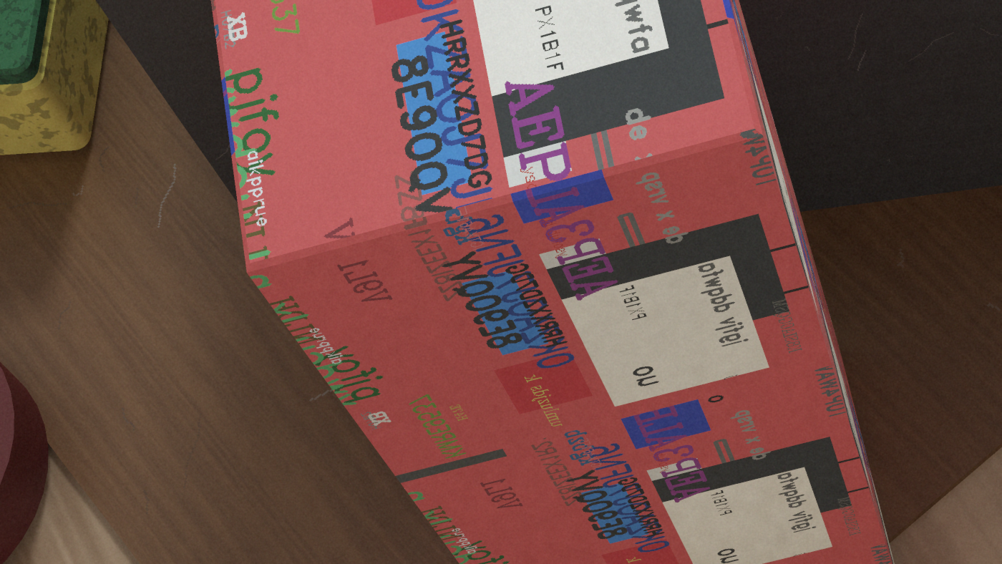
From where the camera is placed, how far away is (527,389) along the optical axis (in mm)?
382

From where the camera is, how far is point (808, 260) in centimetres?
43.1

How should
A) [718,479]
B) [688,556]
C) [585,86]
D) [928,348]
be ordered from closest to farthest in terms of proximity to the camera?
[585,86] → [718,479] → [688,556] → [928,348]

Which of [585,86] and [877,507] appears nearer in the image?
[585,86]

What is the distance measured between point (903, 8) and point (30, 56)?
20.2 cm

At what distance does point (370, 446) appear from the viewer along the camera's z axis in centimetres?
55.2

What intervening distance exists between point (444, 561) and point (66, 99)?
0.144 m

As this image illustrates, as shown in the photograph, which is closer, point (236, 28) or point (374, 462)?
point (236, 28)

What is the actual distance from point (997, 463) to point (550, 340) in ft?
0.586

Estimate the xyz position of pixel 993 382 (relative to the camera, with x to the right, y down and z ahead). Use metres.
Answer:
(0.101, 0.021, 0.525)

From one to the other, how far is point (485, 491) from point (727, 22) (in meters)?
0.106

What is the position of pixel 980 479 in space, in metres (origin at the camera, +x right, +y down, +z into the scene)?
(0.097, 0.040, 0.519)

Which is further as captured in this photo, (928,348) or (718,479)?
(928,348)

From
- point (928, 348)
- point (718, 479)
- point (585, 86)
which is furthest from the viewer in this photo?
point (928, 348)

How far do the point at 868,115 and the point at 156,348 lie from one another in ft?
0.556

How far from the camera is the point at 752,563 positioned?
458 mm

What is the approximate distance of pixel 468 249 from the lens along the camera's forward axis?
13.48 inches

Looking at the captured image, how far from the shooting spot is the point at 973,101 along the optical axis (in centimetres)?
51.3

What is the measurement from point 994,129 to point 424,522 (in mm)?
144

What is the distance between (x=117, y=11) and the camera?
0.476 metres

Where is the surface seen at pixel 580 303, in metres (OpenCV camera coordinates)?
(0.011, 0.003, 0.361)

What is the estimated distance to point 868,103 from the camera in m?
0.512

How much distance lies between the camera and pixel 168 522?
0.556 meters
